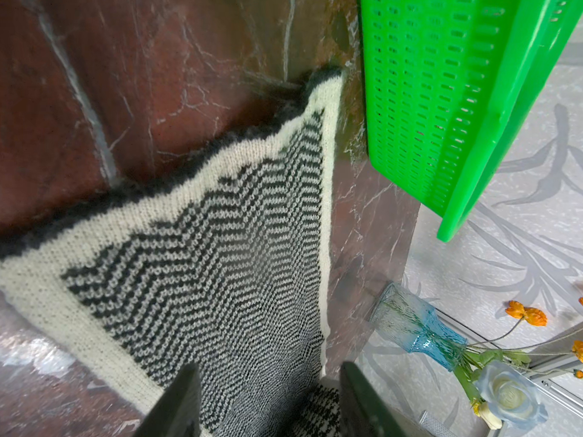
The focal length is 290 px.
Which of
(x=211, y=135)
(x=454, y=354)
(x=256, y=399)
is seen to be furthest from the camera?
(x=454, y=354)

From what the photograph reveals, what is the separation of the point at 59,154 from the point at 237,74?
0.082m

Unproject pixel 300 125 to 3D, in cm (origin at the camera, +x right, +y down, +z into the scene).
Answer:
(0.5, -5.4, 17.7)

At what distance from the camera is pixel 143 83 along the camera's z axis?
10.4 centimetres

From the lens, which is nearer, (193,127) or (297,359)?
(193,127)

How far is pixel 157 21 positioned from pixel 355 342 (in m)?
0.772

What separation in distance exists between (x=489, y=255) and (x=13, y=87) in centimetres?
79.0

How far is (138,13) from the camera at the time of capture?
94 millimetres

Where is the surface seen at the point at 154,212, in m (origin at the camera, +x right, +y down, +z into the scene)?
(-0.064, -0.002, 0.127)

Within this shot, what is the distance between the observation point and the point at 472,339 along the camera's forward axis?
0.933 m

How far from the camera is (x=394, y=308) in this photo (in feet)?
2.392

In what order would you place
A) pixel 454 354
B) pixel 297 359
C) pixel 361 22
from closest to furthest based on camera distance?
pixel 361 22 < pixel 297 359 < pixel 454 354

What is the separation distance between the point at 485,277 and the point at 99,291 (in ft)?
2.706

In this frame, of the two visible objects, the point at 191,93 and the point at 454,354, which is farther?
the point at 454,354

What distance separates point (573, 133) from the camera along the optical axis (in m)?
0.404

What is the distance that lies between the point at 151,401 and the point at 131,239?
0.127 meters

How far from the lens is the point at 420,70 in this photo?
0.170 m

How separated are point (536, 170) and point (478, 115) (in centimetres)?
41.8

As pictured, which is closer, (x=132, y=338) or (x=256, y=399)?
(x=132, y=338)

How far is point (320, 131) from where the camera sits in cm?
20.5

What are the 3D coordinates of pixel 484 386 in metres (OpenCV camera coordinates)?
(0.314, 0.259, 0.497)

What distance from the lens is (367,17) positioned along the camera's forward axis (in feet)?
0.579

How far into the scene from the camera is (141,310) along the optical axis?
0.149m
